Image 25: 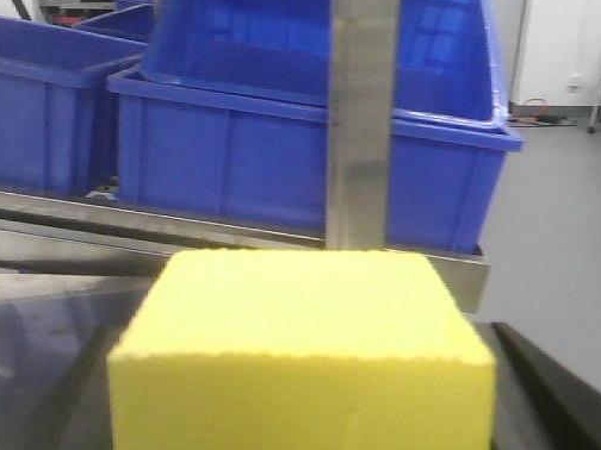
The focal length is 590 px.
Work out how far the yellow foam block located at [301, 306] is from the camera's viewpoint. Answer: 8 cm
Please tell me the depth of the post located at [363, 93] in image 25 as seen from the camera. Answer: 57 cm
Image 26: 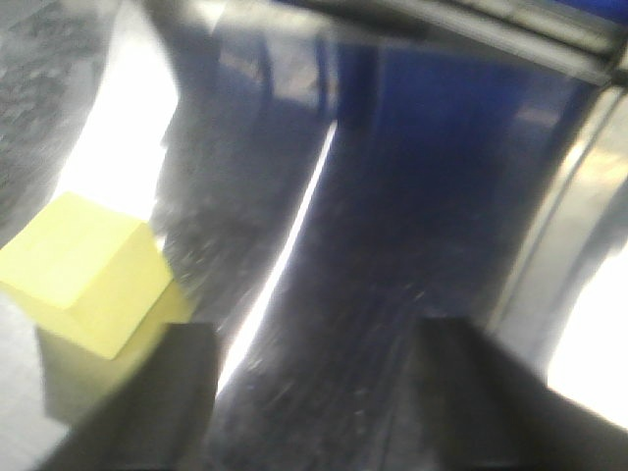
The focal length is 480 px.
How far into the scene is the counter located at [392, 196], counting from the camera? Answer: 36 cm
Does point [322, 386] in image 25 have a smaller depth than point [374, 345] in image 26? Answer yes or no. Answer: yes
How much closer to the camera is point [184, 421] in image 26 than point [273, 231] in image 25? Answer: 61 cm
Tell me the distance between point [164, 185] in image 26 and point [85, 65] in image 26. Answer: 17 cm
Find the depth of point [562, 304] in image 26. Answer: 30 cm
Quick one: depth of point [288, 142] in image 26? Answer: 39 cm
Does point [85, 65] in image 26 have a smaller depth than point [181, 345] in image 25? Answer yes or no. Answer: no
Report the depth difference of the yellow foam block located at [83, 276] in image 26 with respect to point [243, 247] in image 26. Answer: -9 cm
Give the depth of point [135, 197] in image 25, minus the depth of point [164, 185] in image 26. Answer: 36 cm
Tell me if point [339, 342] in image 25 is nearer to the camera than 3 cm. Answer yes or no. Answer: no
